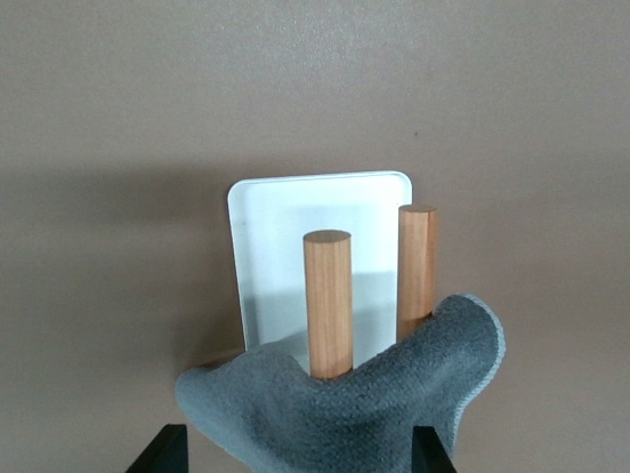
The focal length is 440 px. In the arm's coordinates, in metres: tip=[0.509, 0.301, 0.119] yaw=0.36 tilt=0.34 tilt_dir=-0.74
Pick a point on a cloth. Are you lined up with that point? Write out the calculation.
Cloth: pixel (349, 417)
Going straight down, the gripper lands at: (301, 439)
Offset right in the image ≈ 0.016 m
Offset up in the image ≈ 0.019 m
Image right, in the arm's axes = (cos(yaw), sin(yaw)) = (cos(0.36), sin(0.36)) = (0.936, 0.352)
Image up, in the arm's axes = (-sin(yaw), cos(yaw)) = (-0.352, 0.936)
Move = offset right × image right + offset up × image up = 0.016 × (0.936, 0.352) + 0.019 × (-0.352, 0.936) = (0.008, 0.023) m
New position = tip + move = (0.509, 0.301) + (0.008, 0.023) = (0.517, 0.324) m
Length of the move = √(0.008² + 0.023²) = 0.024 m
Lined up (within 0.02 m)? 0.024 ≥ 0.02, so no
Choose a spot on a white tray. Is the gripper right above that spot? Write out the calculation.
White tray: pixel (303, 216)
Going straight down, the gripper lands at: (301, 439)
Offset right in the image ≈ 0.016 m
Offset up in the image ≈ 0.053 m
Image right, in the arm's axes = (cos(yaw), sin(yaw)) = (cos(0.36), sin(0.36)) = (0.936, 0.352)
Image up, in the arm's axes = (-sin(yaw), cos(yaw)) = (-0.352, 0.936)
Move = offset right × image right + offset up × image up = 0.016 × (0.936, 0.352) + 0.053 × (-0.352, 0.936) = (-0.004, 0.055) m
New position = tip + move = (0.509, 0.301) + (-0.004, 0.055) = (0.505, 0.356) m
Length of the move = √((-0.004)² + 0.055²) = 0.055 m
Lined up (within 0.02 m)? 0.055 ≥ 0.02, so no
